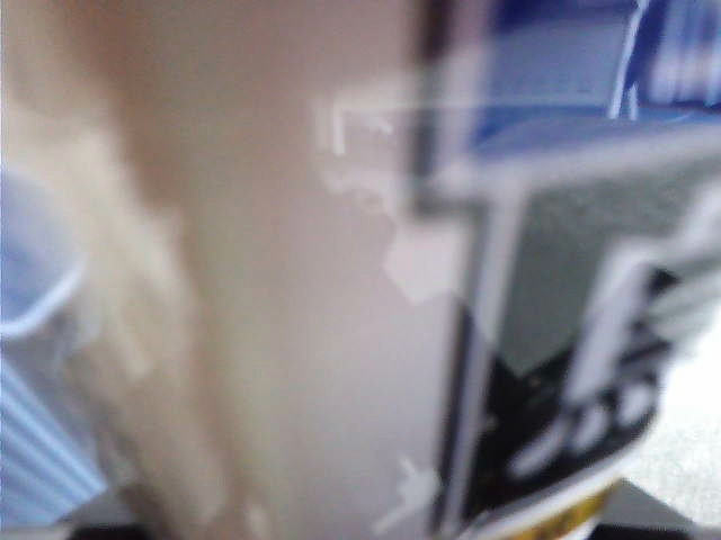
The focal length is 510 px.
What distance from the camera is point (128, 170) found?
0.085m

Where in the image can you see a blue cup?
(35, 372)

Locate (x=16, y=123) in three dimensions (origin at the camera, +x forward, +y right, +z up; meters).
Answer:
(0.096, -0.067, 0.028)

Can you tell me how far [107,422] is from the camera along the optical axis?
8.5cm

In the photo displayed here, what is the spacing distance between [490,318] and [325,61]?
0.042 m

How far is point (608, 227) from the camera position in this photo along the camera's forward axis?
3.04 inches

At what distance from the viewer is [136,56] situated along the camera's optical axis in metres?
0.078

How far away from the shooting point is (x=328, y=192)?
0.067 metres

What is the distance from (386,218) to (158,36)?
45mm

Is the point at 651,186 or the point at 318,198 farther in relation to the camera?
the point at 651,186

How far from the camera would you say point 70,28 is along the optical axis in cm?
8.1

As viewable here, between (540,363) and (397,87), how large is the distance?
0.042m

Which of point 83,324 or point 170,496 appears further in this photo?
point 83,324

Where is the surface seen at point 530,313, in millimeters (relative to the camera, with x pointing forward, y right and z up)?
(64, 20, -6)

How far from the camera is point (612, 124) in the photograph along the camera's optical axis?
0.093 m

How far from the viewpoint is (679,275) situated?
84 millimetres

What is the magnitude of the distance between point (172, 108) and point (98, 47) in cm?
1.8
